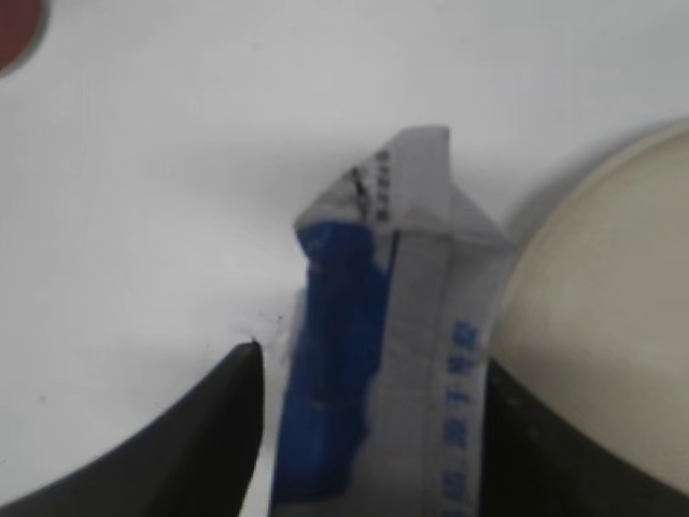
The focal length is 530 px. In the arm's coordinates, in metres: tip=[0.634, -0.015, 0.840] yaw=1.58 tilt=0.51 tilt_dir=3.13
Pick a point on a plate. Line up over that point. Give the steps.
Plate: at (604, 301)
Where the gripper would land: (357, 386)
Gap right in the image ≈ 0.077 m
Gap up in the image ≈ 0.022 m
Image right, in the arm's axes = (cos(yaw), sin(yaw)) = (cos(1.58), sin(1.58)) = (-0.009, 1.000)
Image up, in the arm's axes = (-sin(yaw), cos(yaw)) = (-1.000, -0.009)
Move = gap right · image right + gap up · image up = 0.077 · (-0.009, 1.000) + 0.022 · (-1.000, -0.009) = (-0.023, 0.077) m
New position = tip + move = (0.634, -0.015) + (-0.023, 0.077) = (0.611, 0.062) m
Distance to move = √((-0.023)² + 0.077²) = 0.080 m
Lined up before moving (within 0.02 m)? 0.080 ≥ 0.02, so no
